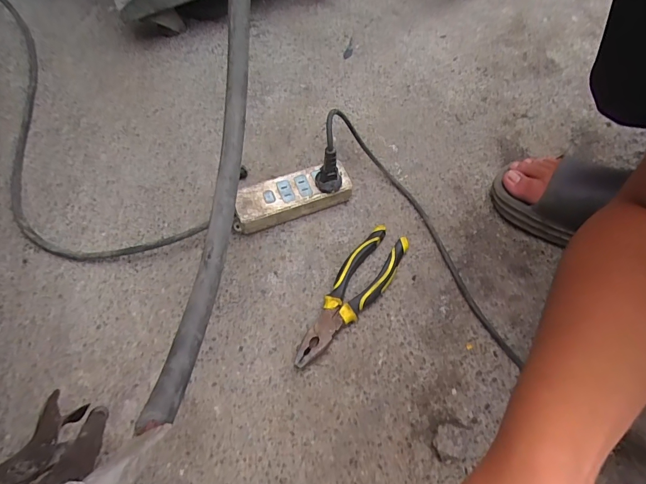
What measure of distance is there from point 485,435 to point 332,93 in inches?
21.12

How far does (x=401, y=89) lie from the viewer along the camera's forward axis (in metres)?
0.63

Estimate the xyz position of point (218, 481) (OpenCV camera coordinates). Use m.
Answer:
(-0.100, 0.232, 0.381)

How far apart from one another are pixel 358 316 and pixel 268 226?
167mm

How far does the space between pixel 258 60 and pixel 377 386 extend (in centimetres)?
60.4

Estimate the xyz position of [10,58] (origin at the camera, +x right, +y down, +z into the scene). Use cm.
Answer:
(-54.6, -32.3, 71.4)

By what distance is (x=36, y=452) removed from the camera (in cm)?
25.5

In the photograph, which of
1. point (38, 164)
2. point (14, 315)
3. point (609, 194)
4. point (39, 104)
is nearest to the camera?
point (609, 194)

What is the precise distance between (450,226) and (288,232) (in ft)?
0.71

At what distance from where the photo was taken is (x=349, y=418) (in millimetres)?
403

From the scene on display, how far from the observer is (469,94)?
614 mm

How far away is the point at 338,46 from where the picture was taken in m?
0.71

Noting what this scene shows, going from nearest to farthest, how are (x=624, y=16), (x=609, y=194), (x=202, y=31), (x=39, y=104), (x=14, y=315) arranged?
(x=624, y=16) < (x=609, y=194) < (x=14, y=315) < (x=39, y=104) < (x=202, y=31)

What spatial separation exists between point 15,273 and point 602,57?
0.71m

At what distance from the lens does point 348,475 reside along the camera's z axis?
0.38 metres

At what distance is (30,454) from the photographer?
0.823 feet

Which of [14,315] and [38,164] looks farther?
[38,164]

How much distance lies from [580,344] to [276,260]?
349mm

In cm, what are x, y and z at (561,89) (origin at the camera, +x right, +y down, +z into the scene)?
(39.0, -25.0, 61.1)

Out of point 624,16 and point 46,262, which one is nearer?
point 624,16

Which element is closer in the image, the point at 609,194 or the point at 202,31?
the point at 609,194

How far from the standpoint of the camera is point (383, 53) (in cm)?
66.8

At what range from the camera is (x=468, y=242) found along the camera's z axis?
1.613 ft
